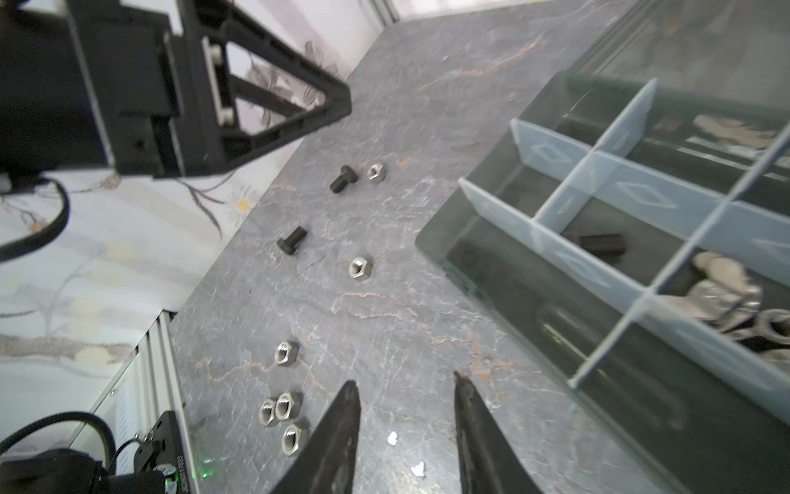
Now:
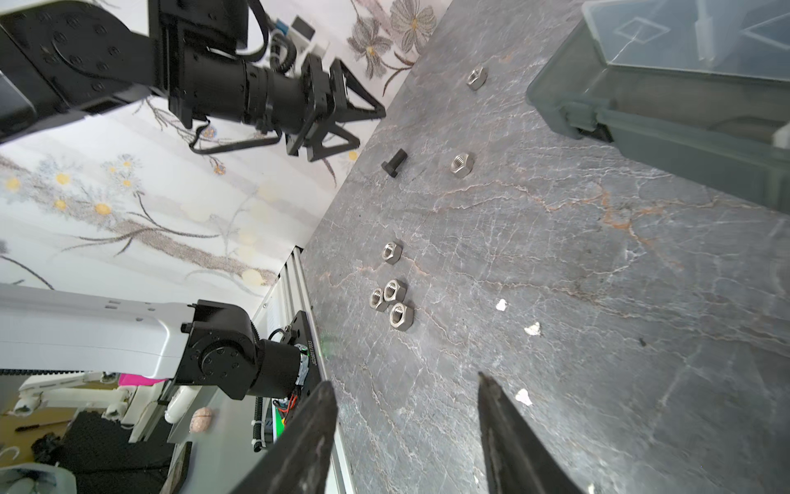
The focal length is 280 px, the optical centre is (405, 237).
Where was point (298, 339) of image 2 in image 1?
[163, 453]
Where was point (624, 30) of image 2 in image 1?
[489, 207]
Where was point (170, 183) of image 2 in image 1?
out of view
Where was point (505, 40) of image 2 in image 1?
[402, 142]
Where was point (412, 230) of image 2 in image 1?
[309, 328]
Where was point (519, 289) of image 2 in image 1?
[408, 423]
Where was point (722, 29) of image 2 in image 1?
[546, 243]
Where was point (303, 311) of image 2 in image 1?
[171, 411]
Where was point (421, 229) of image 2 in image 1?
[319, 331]
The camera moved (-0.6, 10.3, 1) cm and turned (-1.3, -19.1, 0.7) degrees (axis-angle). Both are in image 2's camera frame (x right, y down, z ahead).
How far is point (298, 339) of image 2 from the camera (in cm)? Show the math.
In image 1: (163, 453)
Lens distortion: small, but non-square pixels can throw off triangulation
Depth by eye ≈ 42.8 cm
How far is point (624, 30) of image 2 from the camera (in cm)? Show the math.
In image 1: (489, 207)
Lens distortion: small, but non-square pixels can throw off triangulation
Depth by eye ≈ 19.1 cm
